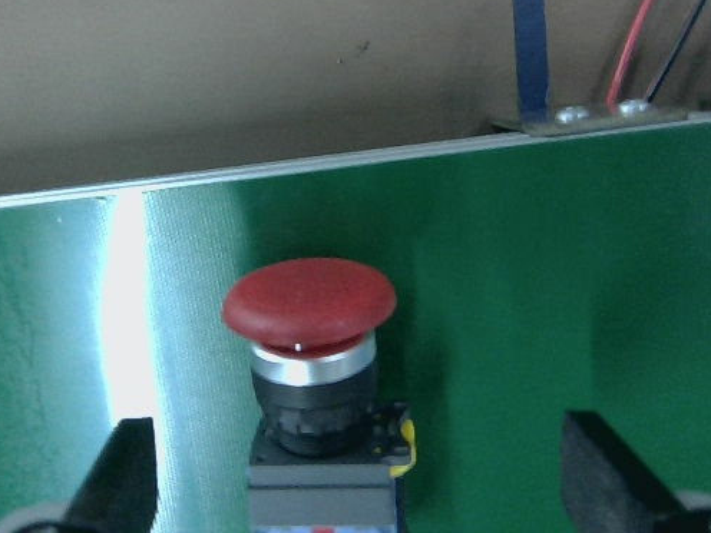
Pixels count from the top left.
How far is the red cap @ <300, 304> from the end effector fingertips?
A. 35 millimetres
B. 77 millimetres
A. 35 millimetres
